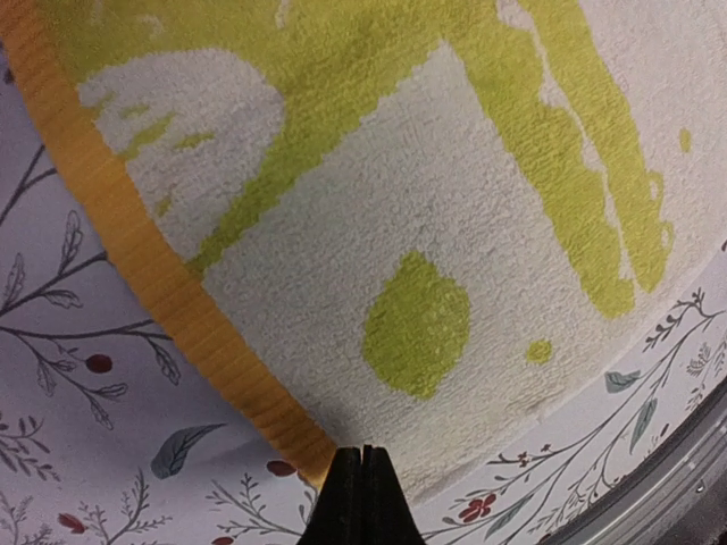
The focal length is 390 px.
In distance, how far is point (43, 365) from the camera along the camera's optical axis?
8.0cm

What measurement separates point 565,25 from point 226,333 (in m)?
0.123

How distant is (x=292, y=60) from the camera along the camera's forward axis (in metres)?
0.074

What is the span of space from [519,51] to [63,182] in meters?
0.117

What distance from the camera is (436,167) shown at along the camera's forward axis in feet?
0.285

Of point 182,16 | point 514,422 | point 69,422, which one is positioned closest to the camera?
point 182,16

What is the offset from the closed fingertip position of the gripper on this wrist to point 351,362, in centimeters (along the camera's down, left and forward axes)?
(-2.8, 0.2, 0.1)

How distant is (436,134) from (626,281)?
0.085 meters

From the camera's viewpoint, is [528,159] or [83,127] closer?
[83,127]

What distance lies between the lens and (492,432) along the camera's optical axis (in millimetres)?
113

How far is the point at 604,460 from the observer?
0.465 feet

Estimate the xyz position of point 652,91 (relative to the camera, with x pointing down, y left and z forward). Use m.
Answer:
(-0.060, -0.099, 0.096)

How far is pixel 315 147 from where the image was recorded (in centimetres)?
8.0

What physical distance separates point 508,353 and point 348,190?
6.6 centimetres

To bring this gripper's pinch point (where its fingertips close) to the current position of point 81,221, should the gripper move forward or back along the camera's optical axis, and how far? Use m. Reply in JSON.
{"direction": "back", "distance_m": 0.019}

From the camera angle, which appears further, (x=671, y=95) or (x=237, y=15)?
(x=671, y=95)

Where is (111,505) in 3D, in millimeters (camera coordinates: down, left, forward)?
(81, 84, 95)

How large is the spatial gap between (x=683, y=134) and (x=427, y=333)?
12.2cm

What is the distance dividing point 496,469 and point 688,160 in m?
0.138

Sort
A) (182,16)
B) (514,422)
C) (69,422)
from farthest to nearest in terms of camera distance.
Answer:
1. (514,422)
2. (69,422)
3. (182,16)

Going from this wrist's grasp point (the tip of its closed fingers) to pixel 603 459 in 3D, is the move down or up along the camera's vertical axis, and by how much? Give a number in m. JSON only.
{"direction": "down", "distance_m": 0.038}

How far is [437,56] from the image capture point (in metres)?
0.080

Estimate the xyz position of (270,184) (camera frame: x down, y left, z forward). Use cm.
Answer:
(-1.8, 1.9, 8.0)

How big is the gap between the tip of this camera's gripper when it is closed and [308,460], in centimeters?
1.7

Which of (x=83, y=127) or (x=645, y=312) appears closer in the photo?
(x=83, y=127)

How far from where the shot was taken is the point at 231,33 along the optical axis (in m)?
0.069

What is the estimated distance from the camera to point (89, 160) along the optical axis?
0.070 m
